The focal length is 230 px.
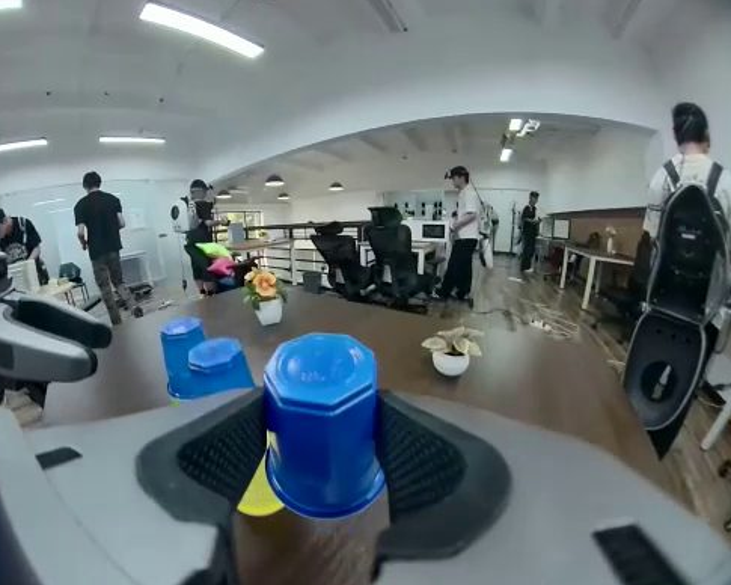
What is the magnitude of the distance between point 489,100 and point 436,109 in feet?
1.811

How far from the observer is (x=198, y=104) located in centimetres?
260.5

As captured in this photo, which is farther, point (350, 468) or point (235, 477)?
point (350, 468)

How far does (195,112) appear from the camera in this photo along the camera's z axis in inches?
109.63

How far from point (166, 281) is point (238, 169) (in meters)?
2.798

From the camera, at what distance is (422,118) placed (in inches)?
81.95

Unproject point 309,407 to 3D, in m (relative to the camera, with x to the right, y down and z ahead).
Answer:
(-0.020, 0.043, 0.078)

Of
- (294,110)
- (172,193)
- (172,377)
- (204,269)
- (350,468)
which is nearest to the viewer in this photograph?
(350,468)

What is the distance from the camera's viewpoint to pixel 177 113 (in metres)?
2.611

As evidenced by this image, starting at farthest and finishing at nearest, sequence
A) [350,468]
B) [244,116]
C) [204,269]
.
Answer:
[244,116], [204,269], [350,468]

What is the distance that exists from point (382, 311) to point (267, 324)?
325 mm

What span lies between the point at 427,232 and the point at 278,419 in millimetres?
2730

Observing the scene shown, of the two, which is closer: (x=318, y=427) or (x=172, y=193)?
(x=318, y=427)

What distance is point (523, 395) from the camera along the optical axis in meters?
0.331

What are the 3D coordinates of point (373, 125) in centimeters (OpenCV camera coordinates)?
(14.9, -195.2, 231.8)

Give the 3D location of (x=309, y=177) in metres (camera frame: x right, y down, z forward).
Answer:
(-1.225, -2.666, 4.742)

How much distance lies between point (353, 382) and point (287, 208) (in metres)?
5.634

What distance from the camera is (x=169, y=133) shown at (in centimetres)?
297.7

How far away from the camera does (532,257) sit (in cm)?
422.5

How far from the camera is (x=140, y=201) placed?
9.775ft

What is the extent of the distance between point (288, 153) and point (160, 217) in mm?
3142

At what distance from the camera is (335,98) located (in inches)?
92.62

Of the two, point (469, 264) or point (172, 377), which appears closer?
point (172, 377)
